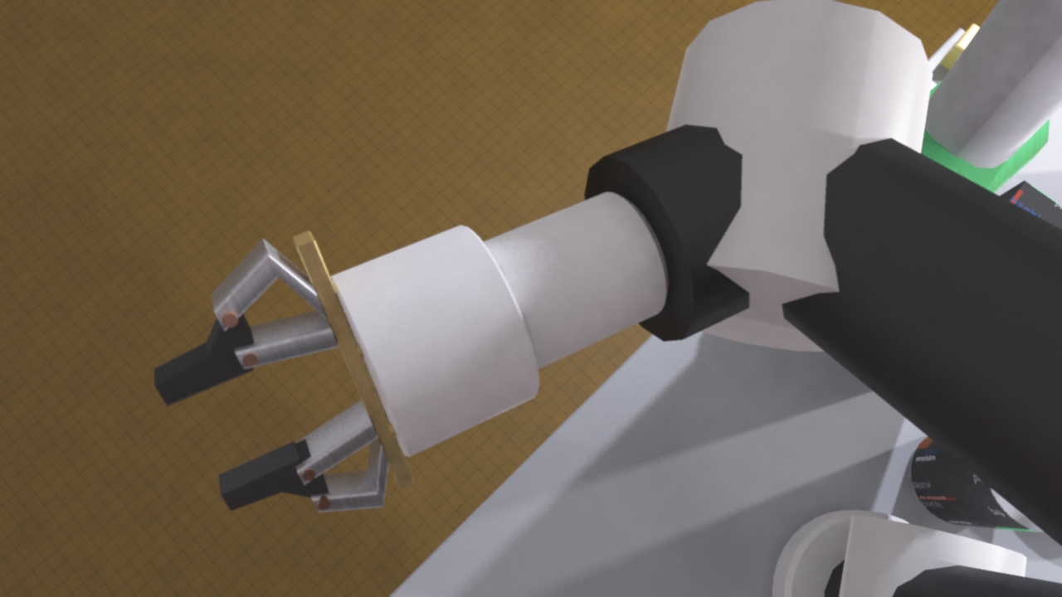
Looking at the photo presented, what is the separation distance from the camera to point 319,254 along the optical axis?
0.230 m

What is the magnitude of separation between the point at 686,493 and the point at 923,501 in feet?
0.600

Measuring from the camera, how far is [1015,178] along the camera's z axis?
2.146 ft

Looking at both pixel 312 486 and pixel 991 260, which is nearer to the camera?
pixel 991 260

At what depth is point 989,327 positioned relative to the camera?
0.211 metres

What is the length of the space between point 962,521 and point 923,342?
1.360 ft

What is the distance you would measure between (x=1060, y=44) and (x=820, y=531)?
1.152 feet

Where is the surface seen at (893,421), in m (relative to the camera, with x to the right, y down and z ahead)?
(0.296, 0.100, 0.601)

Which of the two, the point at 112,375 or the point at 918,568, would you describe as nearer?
the point at 918,568

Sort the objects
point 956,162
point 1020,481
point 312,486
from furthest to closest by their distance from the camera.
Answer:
point 956,162 > point 312,486 > point 1020,481

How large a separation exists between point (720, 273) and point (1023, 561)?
0.346 m

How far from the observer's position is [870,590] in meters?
0.455

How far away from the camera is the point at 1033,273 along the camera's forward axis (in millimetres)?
212

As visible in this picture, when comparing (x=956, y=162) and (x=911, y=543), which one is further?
(x=956, y=162)

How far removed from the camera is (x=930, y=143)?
19.99 inches

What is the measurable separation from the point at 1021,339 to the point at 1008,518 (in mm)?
358

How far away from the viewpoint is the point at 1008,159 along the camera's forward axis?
1.691 feet

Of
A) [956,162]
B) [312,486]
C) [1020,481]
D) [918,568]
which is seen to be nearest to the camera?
[1020,481]

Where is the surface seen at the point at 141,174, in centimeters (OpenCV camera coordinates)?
(-81.8, -26.1, 155.1)

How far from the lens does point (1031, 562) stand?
574 mm

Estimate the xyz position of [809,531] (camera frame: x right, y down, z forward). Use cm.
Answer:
(20.9, 17.5, 55.4)

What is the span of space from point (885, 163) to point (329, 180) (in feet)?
4.660

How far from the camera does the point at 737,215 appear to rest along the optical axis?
25.7 cm
